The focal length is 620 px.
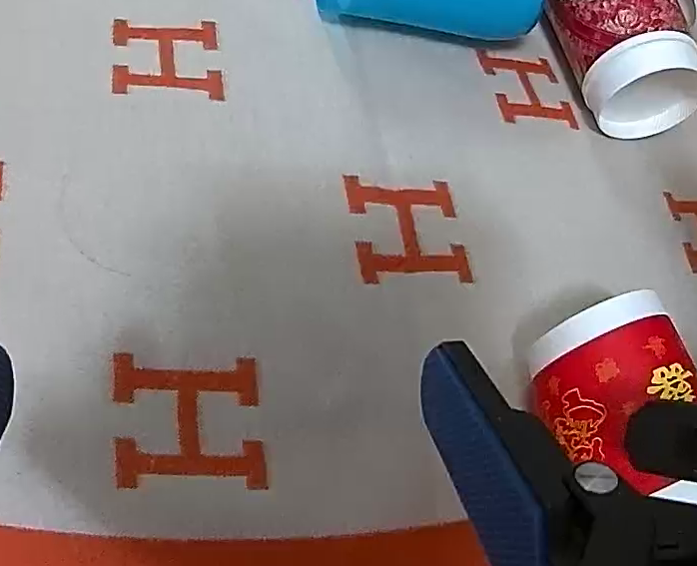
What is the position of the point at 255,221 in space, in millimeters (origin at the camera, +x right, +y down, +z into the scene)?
(-34, -22, 219)

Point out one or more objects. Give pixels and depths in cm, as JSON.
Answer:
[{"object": "orange-and-grey cloth", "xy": [13, 112], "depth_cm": 20.8}]

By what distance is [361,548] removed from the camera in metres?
0.187

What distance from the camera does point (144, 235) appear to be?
0.206 meters

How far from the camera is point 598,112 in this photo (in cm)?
27.1

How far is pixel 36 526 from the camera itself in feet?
0.526

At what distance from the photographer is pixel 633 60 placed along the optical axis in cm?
24.2

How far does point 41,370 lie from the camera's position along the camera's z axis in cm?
17.8

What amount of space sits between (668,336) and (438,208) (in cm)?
10.5

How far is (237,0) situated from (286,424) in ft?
0.625

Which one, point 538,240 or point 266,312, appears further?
point 538,240

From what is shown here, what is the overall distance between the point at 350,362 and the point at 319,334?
15 millimetres

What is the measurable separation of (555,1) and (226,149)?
7.38 inches

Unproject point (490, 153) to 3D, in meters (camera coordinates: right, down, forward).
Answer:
(0.064, -0.055, 0.264)

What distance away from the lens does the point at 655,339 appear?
179mm

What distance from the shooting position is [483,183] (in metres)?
0.256

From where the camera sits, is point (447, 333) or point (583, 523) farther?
point (447, 333)
